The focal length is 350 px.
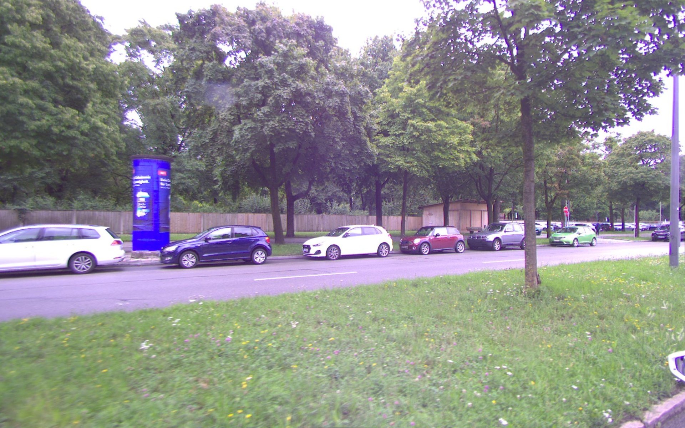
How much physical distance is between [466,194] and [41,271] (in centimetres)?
3640

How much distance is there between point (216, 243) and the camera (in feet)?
40.9

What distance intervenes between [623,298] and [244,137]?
490 inches

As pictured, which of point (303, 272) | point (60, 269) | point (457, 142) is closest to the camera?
point (303, 272)

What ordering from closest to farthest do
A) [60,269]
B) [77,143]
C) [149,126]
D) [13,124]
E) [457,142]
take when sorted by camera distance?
[60,269], [13,124], [77,143], [457,142], [149,126]

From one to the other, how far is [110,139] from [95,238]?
9.73 metres

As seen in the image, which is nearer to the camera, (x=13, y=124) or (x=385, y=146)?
(x=13, y=124)

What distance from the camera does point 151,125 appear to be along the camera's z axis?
3111cm

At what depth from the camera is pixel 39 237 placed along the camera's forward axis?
402 inches

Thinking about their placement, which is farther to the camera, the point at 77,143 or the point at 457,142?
the point at 457,142

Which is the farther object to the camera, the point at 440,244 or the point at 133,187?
the point at 440,244

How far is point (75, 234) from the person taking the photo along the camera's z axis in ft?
34.9

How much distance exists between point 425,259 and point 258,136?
868 centimetres

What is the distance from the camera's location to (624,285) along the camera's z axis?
6532mm

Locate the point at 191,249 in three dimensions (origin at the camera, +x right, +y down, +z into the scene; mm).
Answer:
(-5262, 1073, 12024)

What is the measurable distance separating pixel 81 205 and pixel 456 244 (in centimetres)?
2898

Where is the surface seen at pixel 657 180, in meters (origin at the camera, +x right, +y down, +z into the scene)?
(30.83, -3.43, 34.70)

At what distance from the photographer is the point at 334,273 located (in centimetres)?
976

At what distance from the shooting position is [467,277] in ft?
24.6

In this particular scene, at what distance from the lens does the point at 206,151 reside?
16.0 meters

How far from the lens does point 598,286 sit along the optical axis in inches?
252

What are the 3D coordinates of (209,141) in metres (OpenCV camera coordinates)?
(-6.14, -3.28, 15.88)

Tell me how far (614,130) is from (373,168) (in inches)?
1733
